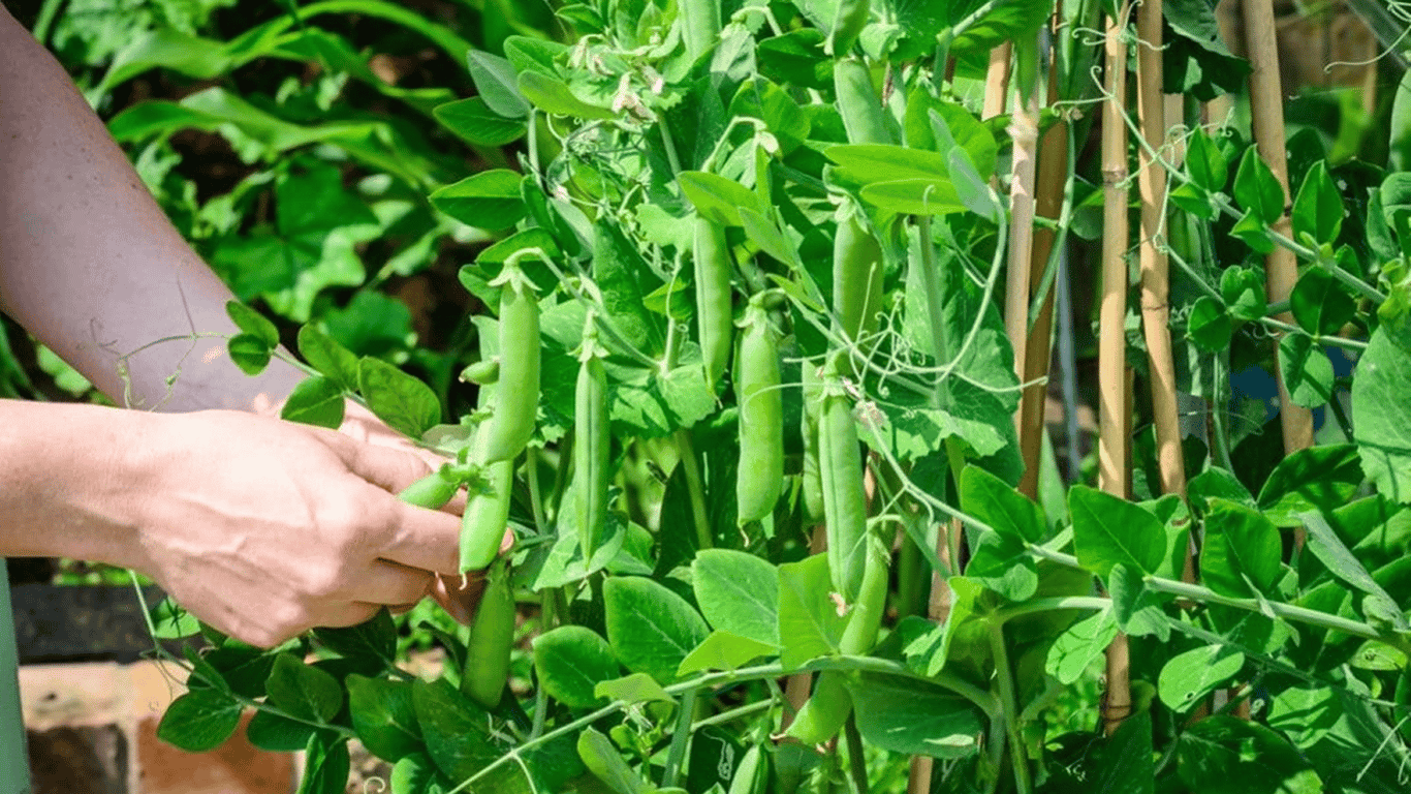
Input: Looking at this photo, what's the depth of the green pea pod at (590, 443)?
A: 57.3 cm B: 86.4 cm C: 196.6 cm D: 130.3 cm
Output: B: 86.4 cm
Input: What distance separates the bamboo cane at (1036, 274) from the camera?
A: 92.2 cm B: 182.8 cm C: 46.5 cm D: 362.6 cm
Output: A: 92.2 cm
Input: What's the range from the camera to point (634, 296)?
A: 54.0 cm B: 90.2 cm
Output: B: 90.2 cm
Input: Looking at this photo, what's the depth of point (581, 165)?
A: 22.9 cm B: 46.2 cm C: 187.6 cm D: 93.1 cm
Output: D: 93.1 cm
Input: Point (717, 317): more than 100 cm from the lens or not?
A: No B: Yes
Output: A: No
Input: How far does the camera sit from point (943, 407)?
A: 84.7 cm B: 47.1 cm C: 152.1 cm
Output: A: 84.7 cm
